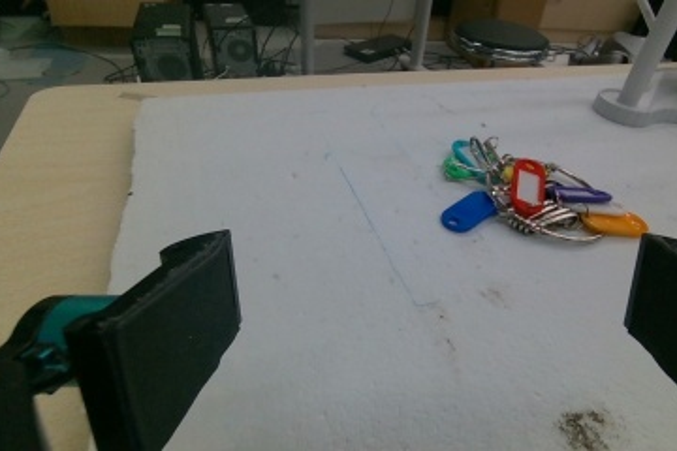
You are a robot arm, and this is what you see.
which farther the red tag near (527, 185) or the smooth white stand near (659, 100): The smooth white stand
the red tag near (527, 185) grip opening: 0.022 m
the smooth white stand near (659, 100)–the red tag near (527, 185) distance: 0.270 m
